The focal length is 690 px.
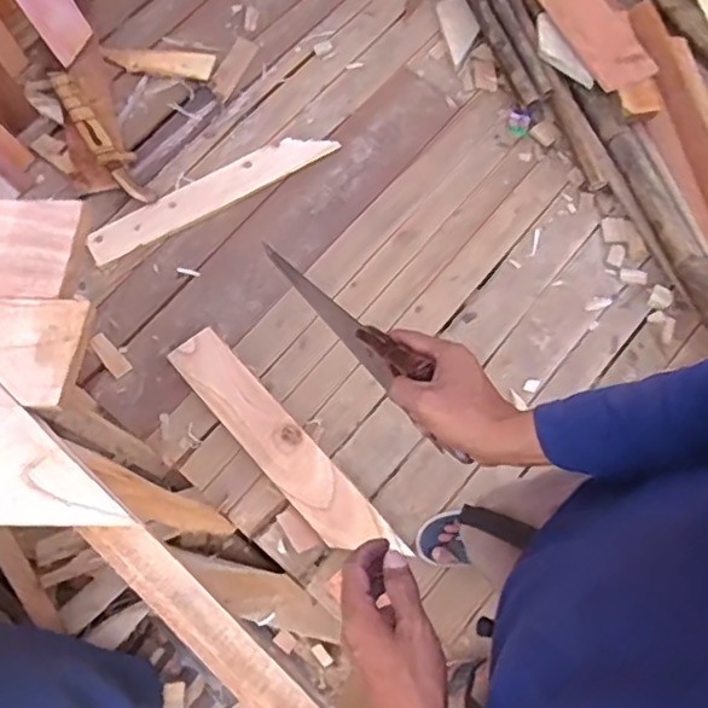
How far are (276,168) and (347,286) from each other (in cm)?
36.7

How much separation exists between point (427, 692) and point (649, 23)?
1673 mm

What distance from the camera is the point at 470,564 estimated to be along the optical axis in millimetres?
1342

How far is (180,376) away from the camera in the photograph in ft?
4.890

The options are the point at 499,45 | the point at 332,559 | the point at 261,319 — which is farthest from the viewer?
the point at 499,45

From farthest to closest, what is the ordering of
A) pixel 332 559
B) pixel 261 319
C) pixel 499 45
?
pixel 499 45, pixel 261 319, pixel 332 559

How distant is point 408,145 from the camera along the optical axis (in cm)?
167.8

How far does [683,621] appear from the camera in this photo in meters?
0.238

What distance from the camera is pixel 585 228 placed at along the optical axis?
1.596 metres

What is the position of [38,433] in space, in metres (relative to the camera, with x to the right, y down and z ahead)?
(-0.313, 0.078, 0.681)

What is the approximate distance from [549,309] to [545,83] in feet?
1.785

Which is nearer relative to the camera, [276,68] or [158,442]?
[158,442]

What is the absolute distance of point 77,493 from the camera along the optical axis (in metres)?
0.661

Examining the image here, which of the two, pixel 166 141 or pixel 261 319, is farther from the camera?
pixel 166 141

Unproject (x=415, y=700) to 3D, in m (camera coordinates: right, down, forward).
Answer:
(0.038, 0.216, 0.428)

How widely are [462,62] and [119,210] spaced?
940 mm

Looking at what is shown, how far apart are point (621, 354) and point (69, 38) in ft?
4.998

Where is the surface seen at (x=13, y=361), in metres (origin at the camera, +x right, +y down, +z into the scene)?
(-0.349, 0.008, 0.704)

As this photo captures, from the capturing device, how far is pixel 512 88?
166.5 cm

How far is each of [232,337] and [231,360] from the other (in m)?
0.056

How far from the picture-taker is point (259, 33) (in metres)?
1.811

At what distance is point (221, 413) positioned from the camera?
1.447m
